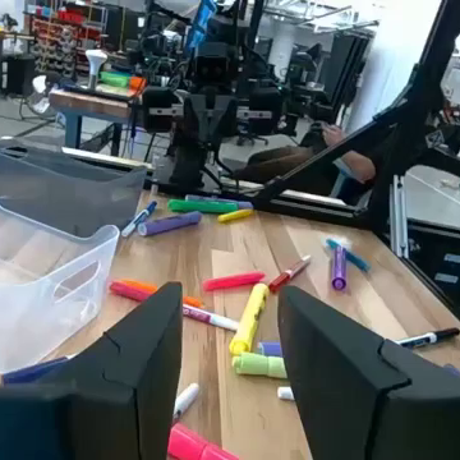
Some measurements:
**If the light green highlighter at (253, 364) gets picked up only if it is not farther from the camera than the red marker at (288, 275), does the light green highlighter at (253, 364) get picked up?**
Yes.

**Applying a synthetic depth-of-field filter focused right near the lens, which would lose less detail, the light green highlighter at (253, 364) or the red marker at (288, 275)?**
The light green highlighter.

